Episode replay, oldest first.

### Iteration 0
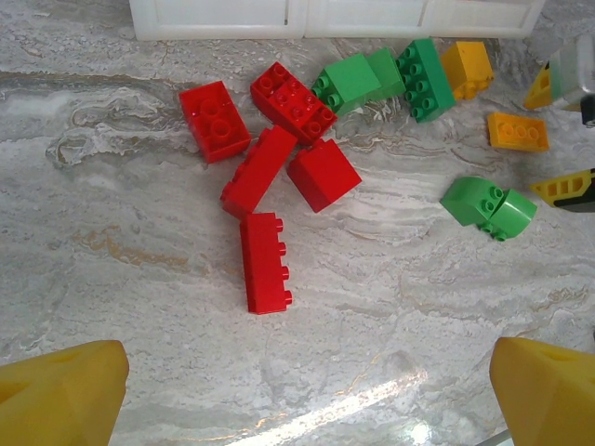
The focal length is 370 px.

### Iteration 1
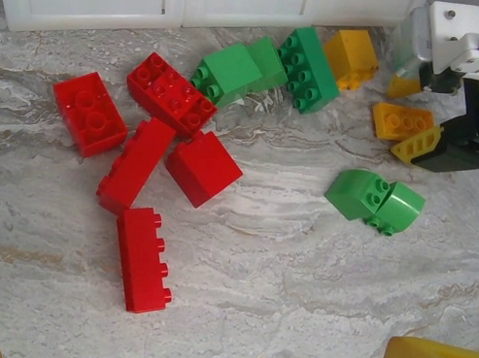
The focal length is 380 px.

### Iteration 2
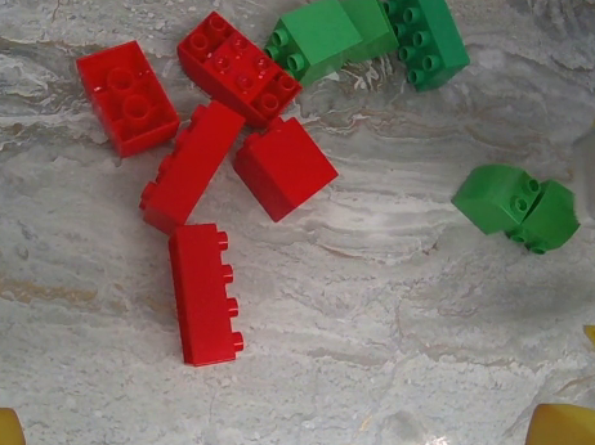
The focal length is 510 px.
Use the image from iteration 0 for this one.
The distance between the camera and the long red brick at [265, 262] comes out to 0.23 m.
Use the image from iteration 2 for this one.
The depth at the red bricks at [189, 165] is 0.24 m.
